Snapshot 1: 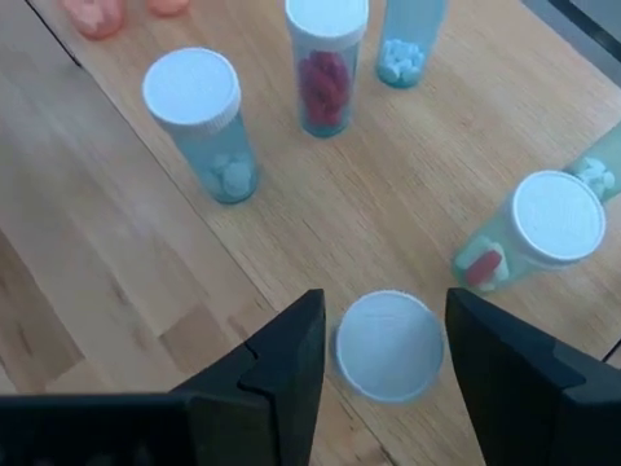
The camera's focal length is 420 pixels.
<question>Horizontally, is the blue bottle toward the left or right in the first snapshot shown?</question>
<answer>right</answer>
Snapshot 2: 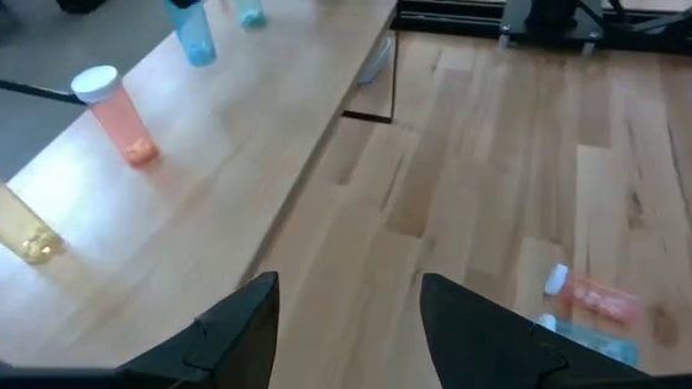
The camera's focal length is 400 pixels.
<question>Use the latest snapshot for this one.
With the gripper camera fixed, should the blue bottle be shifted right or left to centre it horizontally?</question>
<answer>right</answer>
